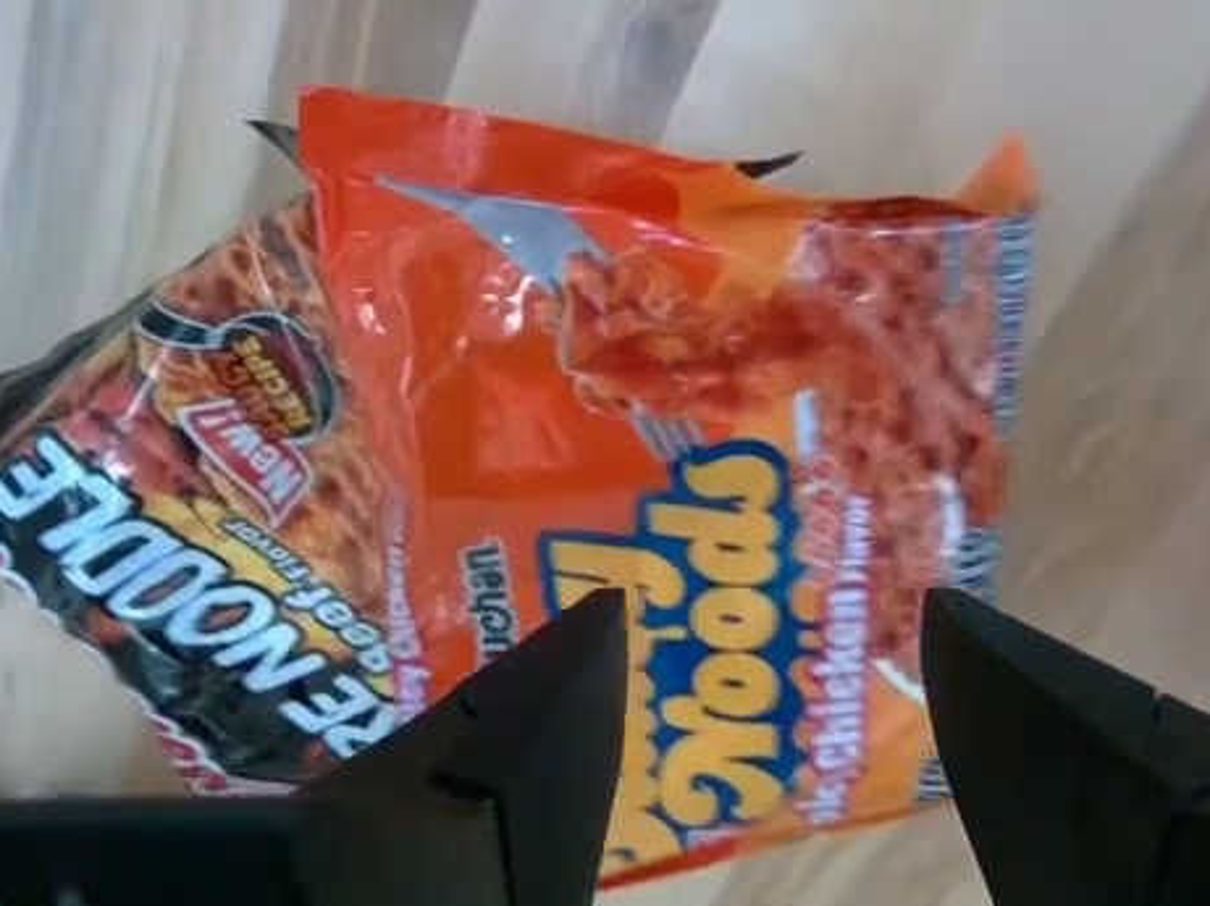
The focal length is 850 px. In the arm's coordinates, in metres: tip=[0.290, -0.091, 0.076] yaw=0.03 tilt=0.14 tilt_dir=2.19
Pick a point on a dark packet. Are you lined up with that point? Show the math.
Dark packet: at (30, 568)
Spot straight below the gripper: (772, 546)
Error right in the image: about -0.134 m
Error up in the image: about -0.006 m
Image right, in the arm's axes = (cos(yaw), sin(yaw)) = (cos(0.03), sin(0.03)) = (1.000, 0.030)
Image up, in the arm's axes = (-sin(yaw), cos(yaw)) = (-0.030, 1.000)
Move = error right * image right + error up * image up = -0.134 * (1.000, 0.030) + (-0.006) * (-0.030, 1.000) = (-0.134, -0.010) m
Goal = tip + move = (0.290, -0.091) + (-0.134, -0.010) = (0.156, -0.101) m
Distance to move = sqrt((-0.134)^2 + (-0.010)^2) = 0.134 m
Lined up (within 0.02 m)? 0.134 >= 0.02, so no
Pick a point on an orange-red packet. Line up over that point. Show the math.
Orange-red packet: at (688, 450)
Spot straight below the gripper: (772, 546)
Error right in the image: about -0.014 m
Error up in the image: about 0.016 m
Image right, in the arm's axes = (cos(yaw), sin(yaw)) = (cos(0.03), sin(0.03)) = (1.000, 0.030)
Image up, in the arm's axes = (-sin(yaw), cos(yaw)) = (-0.030, 1.000)
Move = error right * image right + error up * image up = -0.014 * (1.000, 0.030) + 0.016 * (-0.030, 1.000) = (-0.014, 0.016) m
Goal = tip + move = (0.290, -0.091) + (-0.014, 0.016) = (0.276, -0.075) m
Distance to move = sqrt((-0.014)^2 + 0.016^2) = 0.021 m
Lined up already (within 0.02 m)? 0.021 >= 0.02, so no
